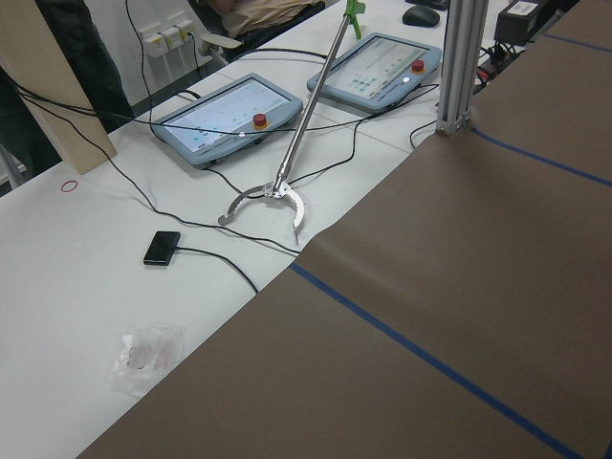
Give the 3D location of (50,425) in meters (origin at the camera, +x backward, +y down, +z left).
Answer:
(-0.578, 0.253, 0.334)

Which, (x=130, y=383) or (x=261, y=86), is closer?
(x=130, y=383)

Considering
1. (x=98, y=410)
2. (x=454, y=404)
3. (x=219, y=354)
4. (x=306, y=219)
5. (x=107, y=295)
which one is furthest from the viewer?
(x=306, y=219)

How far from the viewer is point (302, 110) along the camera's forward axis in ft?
3.35

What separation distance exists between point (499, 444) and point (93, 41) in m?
1.38

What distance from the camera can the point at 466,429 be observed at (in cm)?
44.4

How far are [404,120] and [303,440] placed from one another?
2.352 ft

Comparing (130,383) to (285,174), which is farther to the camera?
(285,174)

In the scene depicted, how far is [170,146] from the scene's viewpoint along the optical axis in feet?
3.12

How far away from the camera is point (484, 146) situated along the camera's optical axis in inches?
28.62

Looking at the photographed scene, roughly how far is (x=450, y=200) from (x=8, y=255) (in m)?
0.78

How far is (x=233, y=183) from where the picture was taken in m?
0.89

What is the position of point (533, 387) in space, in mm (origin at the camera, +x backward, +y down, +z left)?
(-464, 164, -238)

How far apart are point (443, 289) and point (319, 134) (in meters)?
0.52

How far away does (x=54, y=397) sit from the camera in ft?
1.98

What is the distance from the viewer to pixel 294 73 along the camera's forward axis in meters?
1.17

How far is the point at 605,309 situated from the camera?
0.52m
